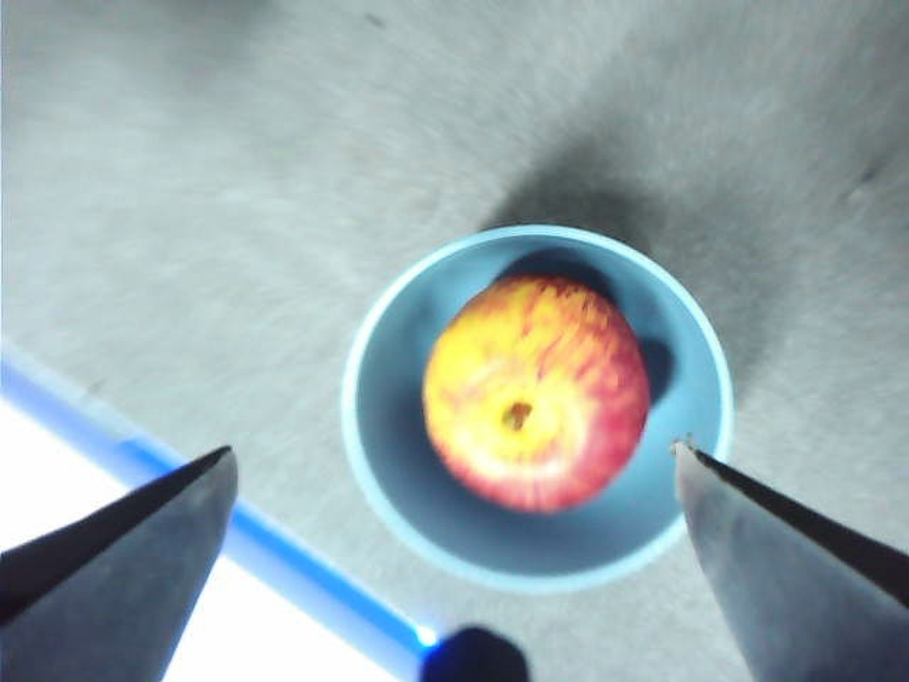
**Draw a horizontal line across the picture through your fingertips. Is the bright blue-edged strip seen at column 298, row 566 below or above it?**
below

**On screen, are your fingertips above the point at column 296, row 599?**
yes

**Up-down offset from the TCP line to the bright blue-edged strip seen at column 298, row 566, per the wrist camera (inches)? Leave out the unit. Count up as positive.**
-5.1

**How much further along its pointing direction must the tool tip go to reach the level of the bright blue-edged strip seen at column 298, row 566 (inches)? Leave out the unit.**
4.7

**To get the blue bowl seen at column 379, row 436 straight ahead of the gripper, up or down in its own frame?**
down

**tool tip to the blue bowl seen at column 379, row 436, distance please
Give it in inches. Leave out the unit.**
3.6

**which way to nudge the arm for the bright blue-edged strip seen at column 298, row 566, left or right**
left

